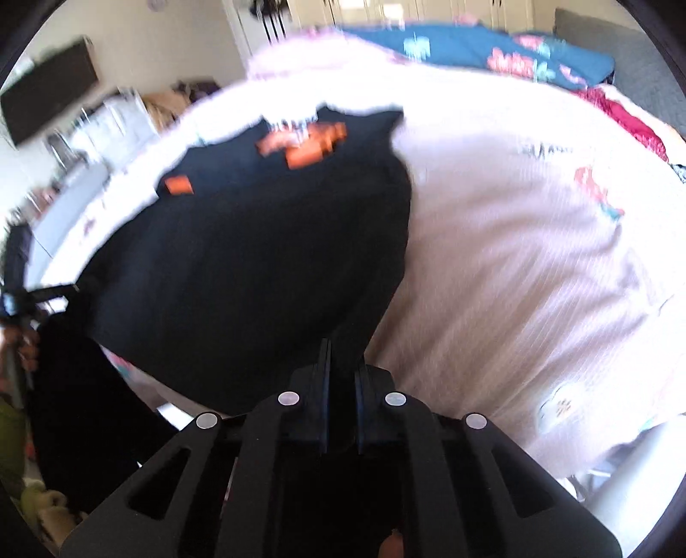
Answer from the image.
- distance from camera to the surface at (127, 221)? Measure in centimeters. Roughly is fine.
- 30 centimeters.
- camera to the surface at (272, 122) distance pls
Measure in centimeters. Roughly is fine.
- 41 centimeters.
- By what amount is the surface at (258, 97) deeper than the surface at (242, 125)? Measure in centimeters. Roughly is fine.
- 14 centimeters.
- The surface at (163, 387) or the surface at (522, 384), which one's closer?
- The surface at (522, 384).
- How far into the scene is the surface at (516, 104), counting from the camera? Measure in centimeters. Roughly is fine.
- 37 centimeters.
